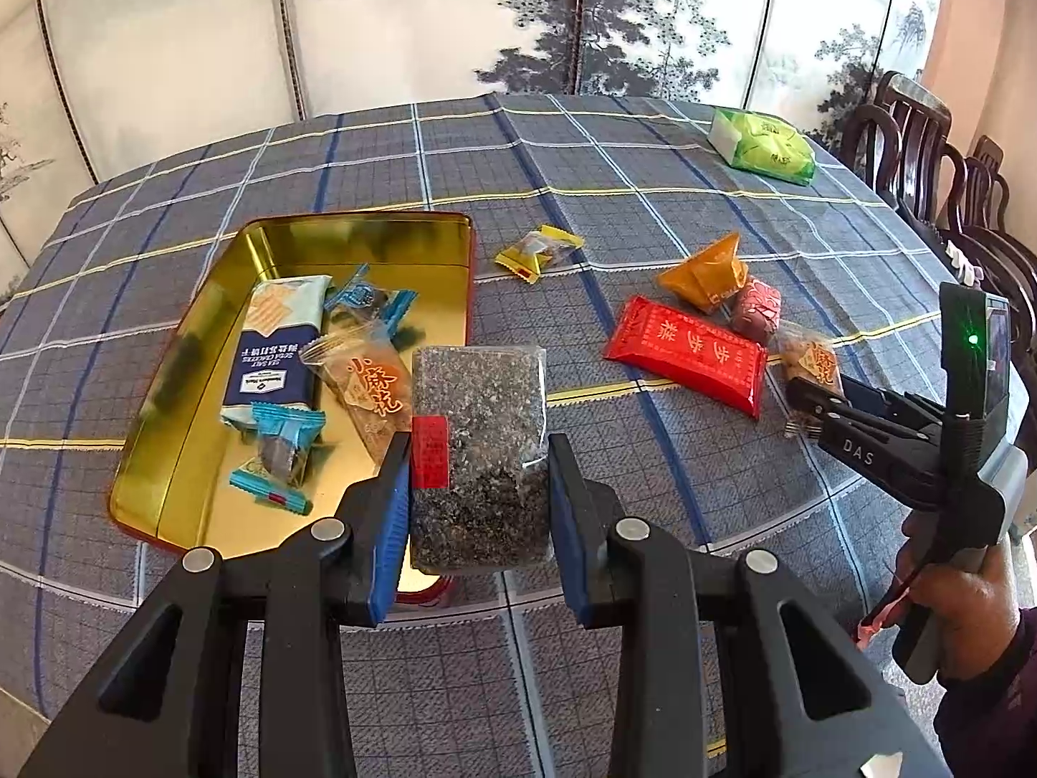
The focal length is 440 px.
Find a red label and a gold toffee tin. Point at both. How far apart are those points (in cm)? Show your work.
Red label: pixel (430, 452), depth ≈ 10.8 cm
Gold toffee tin: pixel (213, 312), depth ≈ 26.0 cm
Gap in the image plane ≈ 17.5 cm
Depth gap = 26.0 - 10.8 = 15.2 cm
Straight-line distance = √(gap in the image plane² + depth gap²) = √(17.5² + 15.2²) = 23.2 cm
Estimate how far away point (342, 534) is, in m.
0.075
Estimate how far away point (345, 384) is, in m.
0.230
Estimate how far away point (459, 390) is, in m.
0.113
